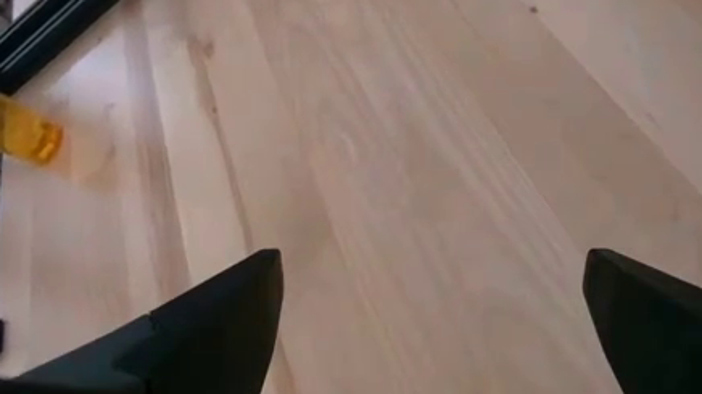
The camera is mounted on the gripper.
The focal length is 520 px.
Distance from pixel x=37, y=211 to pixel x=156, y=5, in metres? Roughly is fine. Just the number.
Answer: 0.19
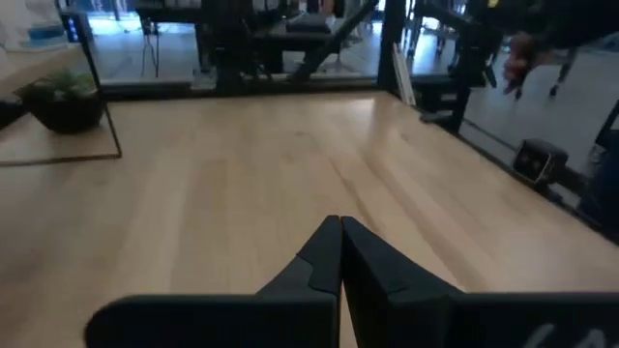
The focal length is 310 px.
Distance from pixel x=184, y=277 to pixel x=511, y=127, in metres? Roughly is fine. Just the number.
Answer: 3.07
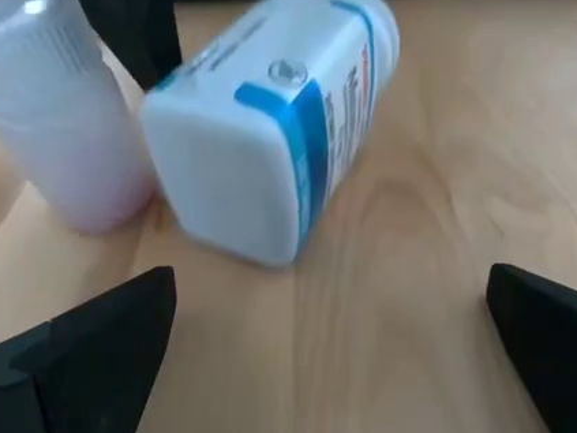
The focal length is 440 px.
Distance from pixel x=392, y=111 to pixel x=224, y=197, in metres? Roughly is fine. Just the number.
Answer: 0.08
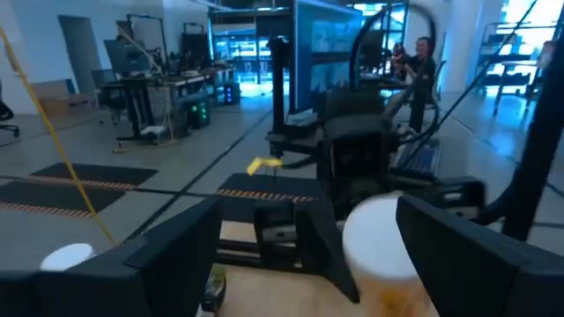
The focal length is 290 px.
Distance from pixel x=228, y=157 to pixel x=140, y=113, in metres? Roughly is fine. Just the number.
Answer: 1.72
